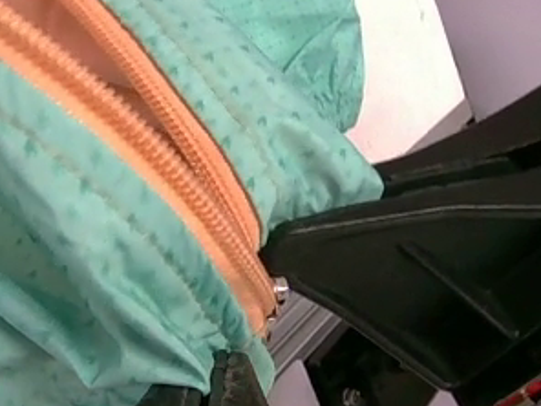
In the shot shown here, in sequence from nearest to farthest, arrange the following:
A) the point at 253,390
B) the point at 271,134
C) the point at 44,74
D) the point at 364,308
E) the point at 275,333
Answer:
the point at 253,390 < the point at 44,74 < the point at 271,134 < the point at 364,308 < the point at 275,333

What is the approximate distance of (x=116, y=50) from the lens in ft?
0.465

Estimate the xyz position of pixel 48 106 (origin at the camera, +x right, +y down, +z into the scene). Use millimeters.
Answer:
(-41, -17, 132)

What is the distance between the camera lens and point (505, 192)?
172 mm

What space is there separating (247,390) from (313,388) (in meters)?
0.338

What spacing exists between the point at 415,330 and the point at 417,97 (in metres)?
0.424

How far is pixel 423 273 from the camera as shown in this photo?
179mm

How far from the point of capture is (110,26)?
5.70 inches

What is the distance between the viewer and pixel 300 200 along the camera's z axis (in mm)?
162

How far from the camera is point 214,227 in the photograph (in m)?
0.142

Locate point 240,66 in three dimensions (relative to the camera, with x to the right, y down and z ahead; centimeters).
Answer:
(-0.7, -2.9, 15.8)

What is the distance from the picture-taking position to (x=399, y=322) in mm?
188

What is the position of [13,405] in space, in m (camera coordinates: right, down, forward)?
(-0.059, 0.046, 0.157)

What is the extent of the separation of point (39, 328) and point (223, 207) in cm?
4.4

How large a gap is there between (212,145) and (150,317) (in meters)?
0.038

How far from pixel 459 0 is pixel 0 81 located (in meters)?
0.612

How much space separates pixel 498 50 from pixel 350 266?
1.860 ft

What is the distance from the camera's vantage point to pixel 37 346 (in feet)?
0.494

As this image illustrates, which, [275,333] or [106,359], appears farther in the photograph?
[275,333]

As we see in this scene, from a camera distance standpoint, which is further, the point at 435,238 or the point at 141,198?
the point at 435,238

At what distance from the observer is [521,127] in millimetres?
189

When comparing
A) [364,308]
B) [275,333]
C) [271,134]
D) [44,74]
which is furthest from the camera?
[275,333]
